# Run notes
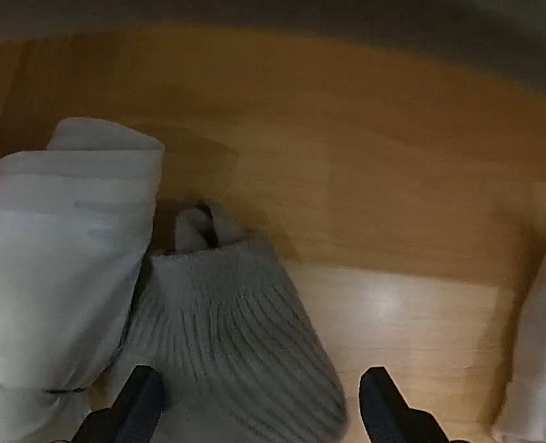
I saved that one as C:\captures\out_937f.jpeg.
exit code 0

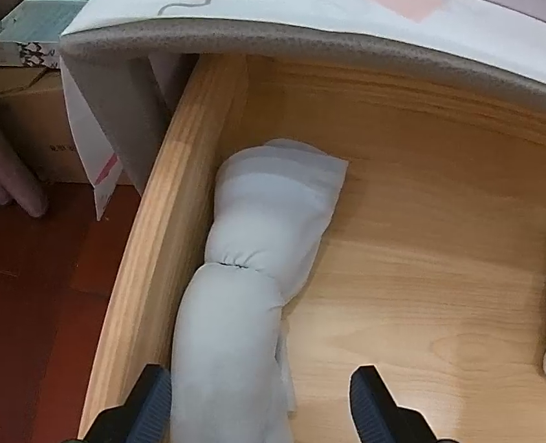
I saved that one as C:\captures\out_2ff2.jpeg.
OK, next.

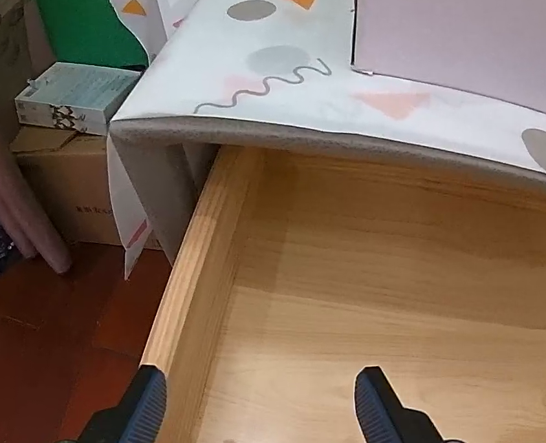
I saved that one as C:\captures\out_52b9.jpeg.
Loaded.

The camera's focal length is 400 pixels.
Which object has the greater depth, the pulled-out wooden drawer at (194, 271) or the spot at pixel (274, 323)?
The spot at pixel (274, 323) lies farther out.
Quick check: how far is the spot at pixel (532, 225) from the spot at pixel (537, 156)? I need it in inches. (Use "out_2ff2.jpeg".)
Looks like 2.6 in.
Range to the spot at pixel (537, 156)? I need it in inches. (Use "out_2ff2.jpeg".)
10.3 in, roughly.
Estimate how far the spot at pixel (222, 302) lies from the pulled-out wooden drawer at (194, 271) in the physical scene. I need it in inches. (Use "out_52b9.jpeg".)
Best guess: 2.3 in.
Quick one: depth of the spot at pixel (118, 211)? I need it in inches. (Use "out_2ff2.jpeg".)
About 23.8 in from the camera.
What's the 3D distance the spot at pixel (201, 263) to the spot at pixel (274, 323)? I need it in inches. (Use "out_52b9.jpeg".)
About 3.1 in apart.
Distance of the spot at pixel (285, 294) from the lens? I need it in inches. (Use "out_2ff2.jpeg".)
That's 7.3 in.
